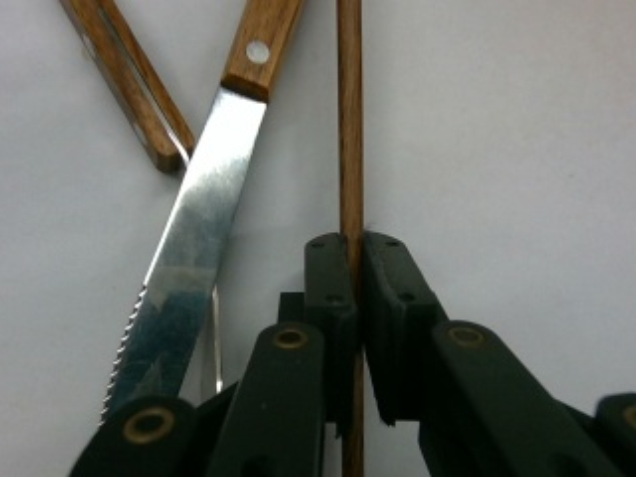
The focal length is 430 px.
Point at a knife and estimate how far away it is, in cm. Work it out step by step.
Position in the image: (167, 315)
Edge pixels: (176, 201), (232, 221)
Size in pixels = sqrt((232 - 176)^2 + (221 - 201)^2) = 59 px
Real size: about 1.4 cm
Distance from the camera = focal length * real size / size in pixels = 430 * 1.4 / 59 = 10.2 cm
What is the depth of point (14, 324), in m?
0.106
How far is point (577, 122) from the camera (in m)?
0.132
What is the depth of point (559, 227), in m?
0.126
